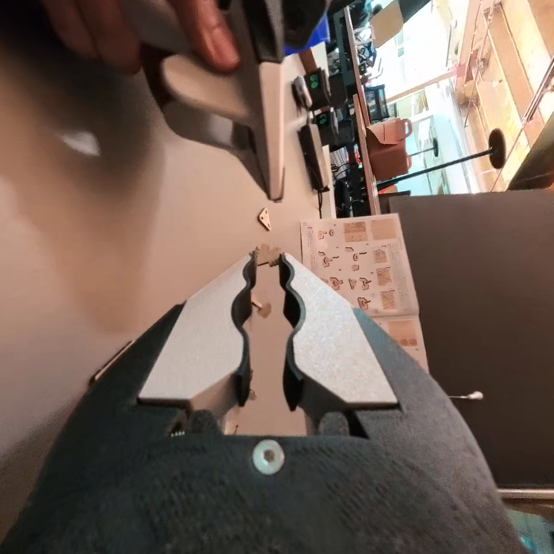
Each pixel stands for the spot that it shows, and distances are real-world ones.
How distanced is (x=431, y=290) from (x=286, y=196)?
0.911 feet

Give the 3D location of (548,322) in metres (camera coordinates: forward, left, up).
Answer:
(0.404, -0.411, -0.068)

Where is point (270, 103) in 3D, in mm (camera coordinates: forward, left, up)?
(132, 4, 89)

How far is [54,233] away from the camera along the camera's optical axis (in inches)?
4.82

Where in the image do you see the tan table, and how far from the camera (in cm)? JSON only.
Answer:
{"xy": [128, 253], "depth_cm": 15.6}

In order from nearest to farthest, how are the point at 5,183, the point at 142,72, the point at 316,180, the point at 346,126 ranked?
the point at 5,183, the point at 142,72, the point at 316,180, the point at 346,126

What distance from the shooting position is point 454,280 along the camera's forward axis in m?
0.426

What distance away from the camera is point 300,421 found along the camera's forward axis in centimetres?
33.7

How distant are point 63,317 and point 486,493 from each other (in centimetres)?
16.0

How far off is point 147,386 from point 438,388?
0.246 feet

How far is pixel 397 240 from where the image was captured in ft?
1.435

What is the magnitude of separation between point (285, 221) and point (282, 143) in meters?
0.258

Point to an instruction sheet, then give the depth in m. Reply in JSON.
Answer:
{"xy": [358, 270], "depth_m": 0.429}

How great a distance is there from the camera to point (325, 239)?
0.452 metres

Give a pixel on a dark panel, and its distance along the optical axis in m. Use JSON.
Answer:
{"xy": [478, 337], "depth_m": 0.401}

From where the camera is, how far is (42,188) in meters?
0.121

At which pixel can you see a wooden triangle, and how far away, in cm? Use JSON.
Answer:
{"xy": [264, 218], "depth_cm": 32.7}

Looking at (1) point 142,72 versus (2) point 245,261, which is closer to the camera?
(2) point 245,261

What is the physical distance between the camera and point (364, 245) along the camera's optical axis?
1.452ft

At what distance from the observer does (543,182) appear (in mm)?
3739

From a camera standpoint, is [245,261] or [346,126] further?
[346,126]
